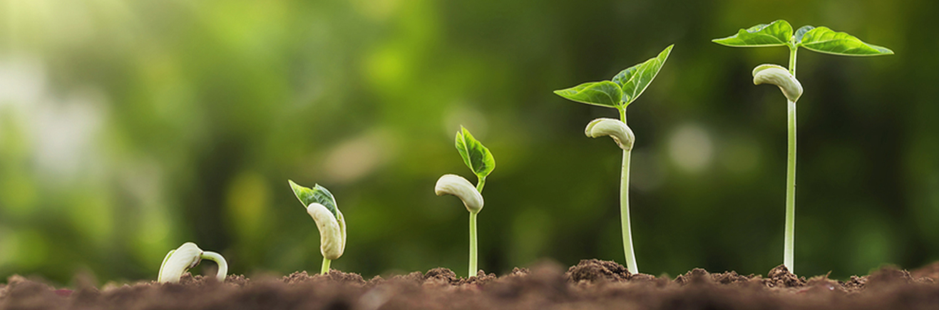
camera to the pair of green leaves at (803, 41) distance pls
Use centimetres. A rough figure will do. 23
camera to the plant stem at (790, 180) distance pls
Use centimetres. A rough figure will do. 24
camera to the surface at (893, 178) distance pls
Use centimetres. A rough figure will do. 34
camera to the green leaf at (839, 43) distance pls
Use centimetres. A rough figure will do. 23
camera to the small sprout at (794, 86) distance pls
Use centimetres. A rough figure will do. 23
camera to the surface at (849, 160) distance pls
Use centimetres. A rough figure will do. 34
